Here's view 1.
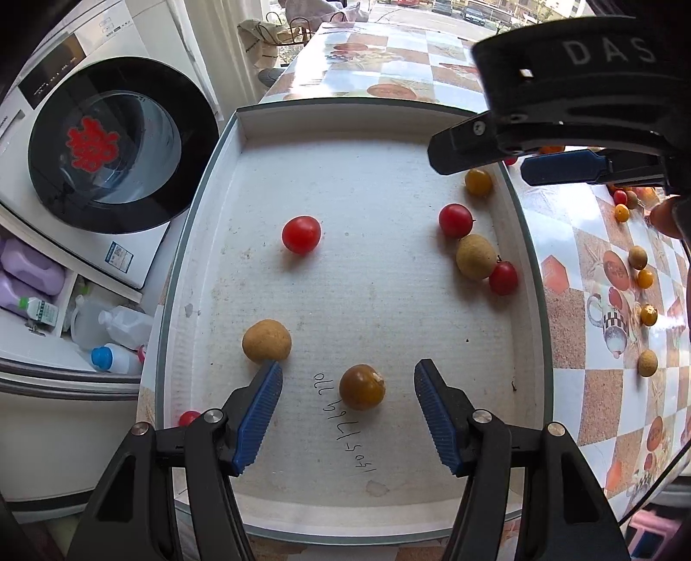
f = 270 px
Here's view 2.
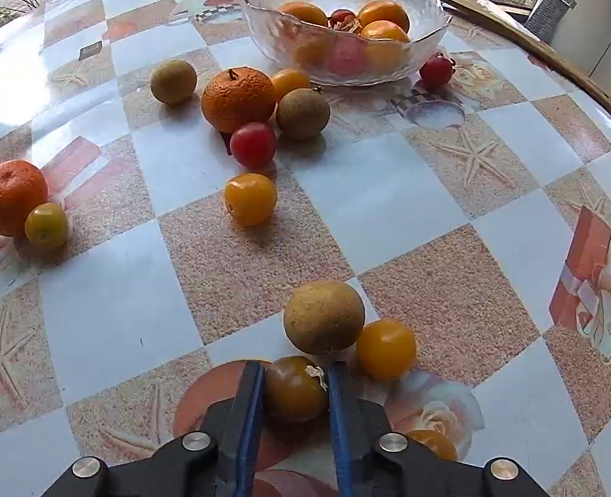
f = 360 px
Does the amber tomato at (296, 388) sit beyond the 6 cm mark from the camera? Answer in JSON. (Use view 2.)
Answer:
{"answer": true}
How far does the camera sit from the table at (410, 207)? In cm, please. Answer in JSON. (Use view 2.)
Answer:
{"answer_cm": 16.4}
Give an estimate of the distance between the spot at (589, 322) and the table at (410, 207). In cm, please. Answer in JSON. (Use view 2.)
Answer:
{"answer_cm": 11.4}
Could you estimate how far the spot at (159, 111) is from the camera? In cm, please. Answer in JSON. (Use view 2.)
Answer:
{"answer_cm": 18.6}
